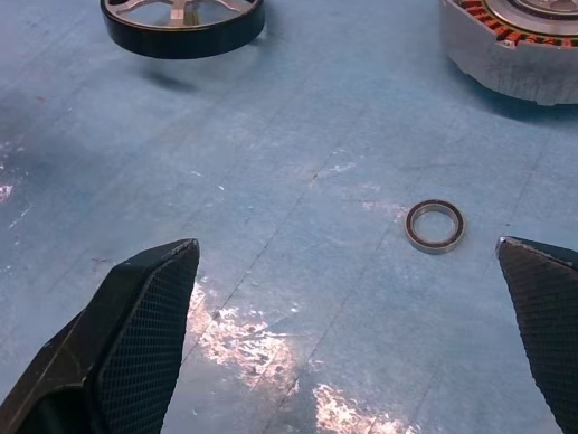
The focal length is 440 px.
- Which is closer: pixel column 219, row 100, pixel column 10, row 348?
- Pixel column 10, row 348
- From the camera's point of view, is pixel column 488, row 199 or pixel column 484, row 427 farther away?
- Pixel column 488, row 199
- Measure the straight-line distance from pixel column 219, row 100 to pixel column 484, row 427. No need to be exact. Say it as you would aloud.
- Nineteen centimetres
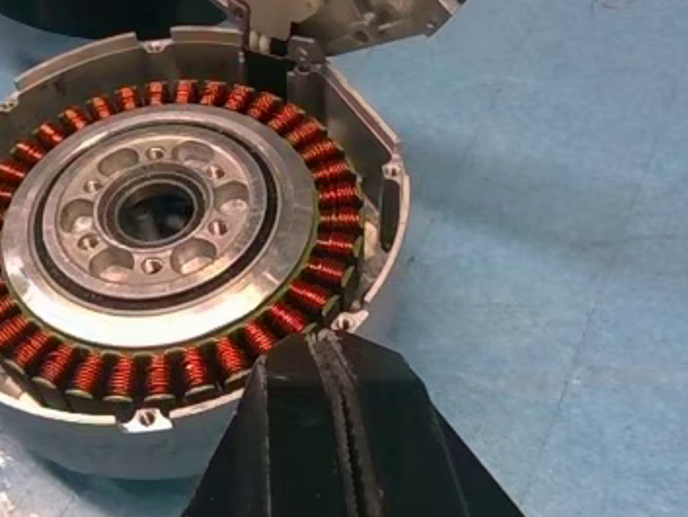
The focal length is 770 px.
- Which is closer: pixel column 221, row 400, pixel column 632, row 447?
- Pixel column 221, row 400
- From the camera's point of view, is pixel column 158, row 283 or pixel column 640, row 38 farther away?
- Pixel column 640, row 38
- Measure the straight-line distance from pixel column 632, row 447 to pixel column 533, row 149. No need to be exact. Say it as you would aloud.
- Eight centimetres
